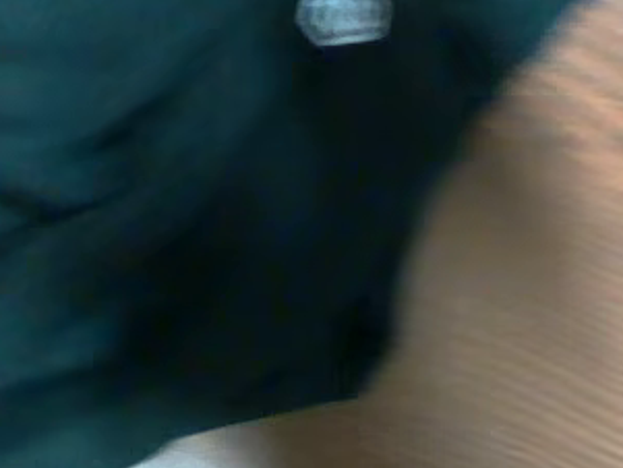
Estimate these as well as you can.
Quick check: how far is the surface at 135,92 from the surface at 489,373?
14.7 centimeters

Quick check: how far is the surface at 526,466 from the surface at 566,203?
9.2 centimeters

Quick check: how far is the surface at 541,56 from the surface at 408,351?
11.9 centimeters

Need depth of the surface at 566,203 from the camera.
23.2 centimeters

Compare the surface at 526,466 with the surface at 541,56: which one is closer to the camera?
the surface at 526,466

